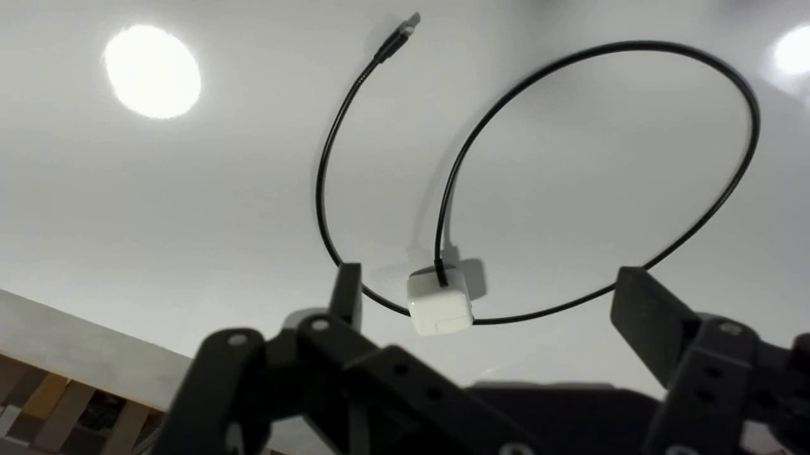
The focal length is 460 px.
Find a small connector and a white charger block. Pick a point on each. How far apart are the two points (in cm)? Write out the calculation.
Small connector: pixel (397, 38), depth ≈ 24.5 cm
White charger block: pixel (440, 307), depth ≈ 34.3 cm
Gap across the image ≈ 16.1 cm
Depth gap = 34.3 − 24.5 = 9.8 cm
Straight-line distance = √(gap across the image² + depth gap²) = √(16.1² + 9.8²) = 18.8 cm
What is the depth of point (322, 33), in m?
0.244
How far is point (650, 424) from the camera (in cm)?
7.8
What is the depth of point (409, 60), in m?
0.255
